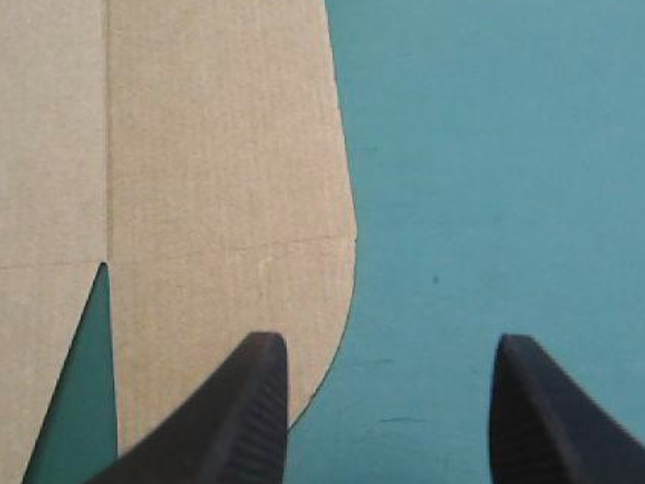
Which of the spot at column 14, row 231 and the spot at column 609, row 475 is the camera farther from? spot at column 14, row 231
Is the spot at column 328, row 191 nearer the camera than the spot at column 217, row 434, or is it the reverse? spot at column 217, row 434
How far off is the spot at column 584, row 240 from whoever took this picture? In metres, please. 0.299
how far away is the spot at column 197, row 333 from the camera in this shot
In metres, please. 0.286
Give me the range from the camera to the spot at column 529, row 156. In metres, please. 0.313
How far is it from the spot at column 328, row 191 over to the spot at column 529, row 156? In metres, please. 0.087
